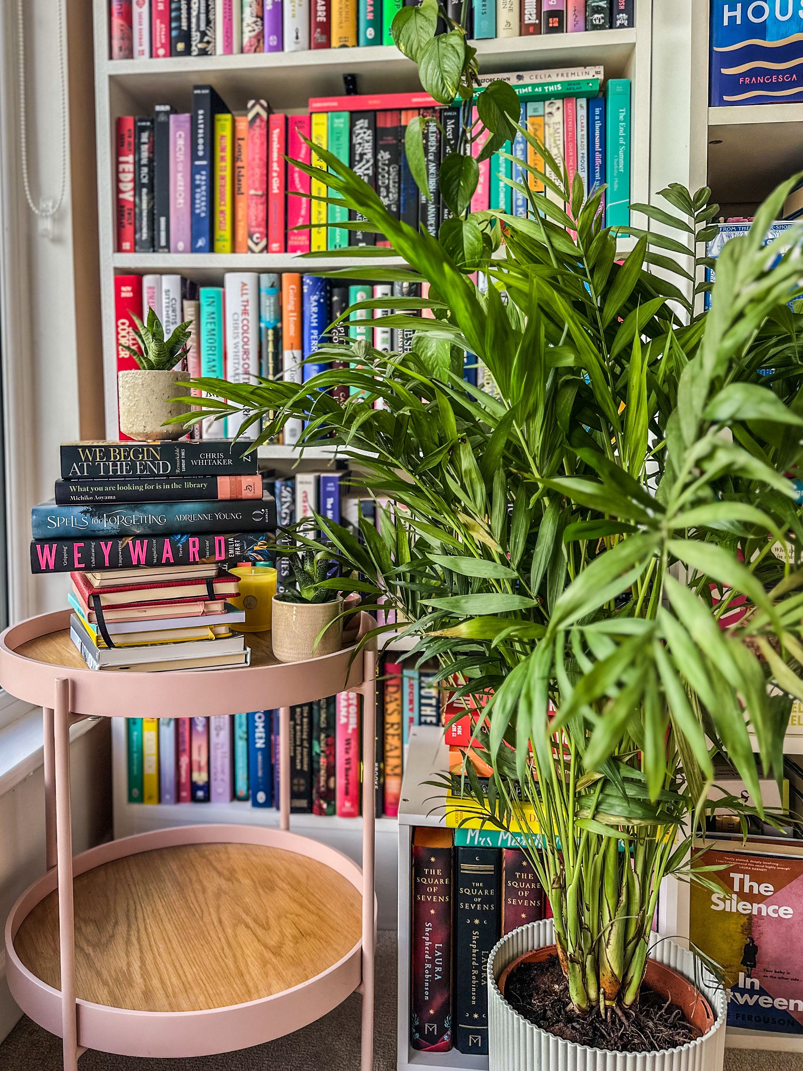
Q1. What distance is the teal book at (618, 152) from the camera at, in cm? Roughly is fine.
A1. It's roughly 156 cm from the lens.

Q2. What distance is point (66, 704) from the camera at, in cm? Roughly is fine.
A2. It's roughly 117 cm from the lens.

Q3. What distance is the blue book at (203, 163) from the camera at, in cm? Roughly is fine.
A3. It's roughly 164 cm from the lens.

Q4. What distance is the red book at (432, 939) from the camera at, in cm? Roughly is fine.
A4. It's roughly 142 cm from the lens.

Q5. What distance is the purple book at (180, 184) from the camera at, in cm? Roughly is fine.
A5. It's roughly 165 cm from the lens.

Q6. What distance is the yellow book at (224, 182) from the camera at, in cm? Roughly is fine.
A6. It's roughly 165 cm from the lens.

